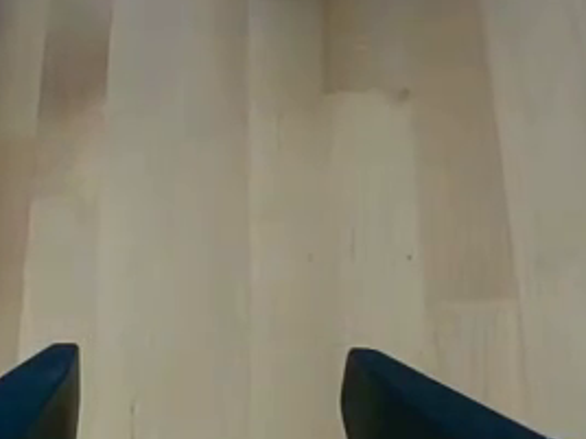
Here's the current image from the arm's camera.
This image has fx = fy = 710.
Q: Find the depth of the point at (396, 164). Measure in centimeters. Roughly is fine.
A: 43 cm
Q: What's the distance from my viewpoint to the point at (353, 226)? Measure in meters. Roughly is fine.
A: 0.42 m
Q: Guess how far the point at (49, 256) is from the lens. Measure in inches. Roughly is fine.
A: 17 in
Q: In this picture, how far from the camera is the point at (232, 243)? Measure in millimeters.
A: 419 mm
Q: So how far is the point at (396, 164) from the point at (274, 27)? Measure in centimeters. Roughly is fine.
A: 12 cm
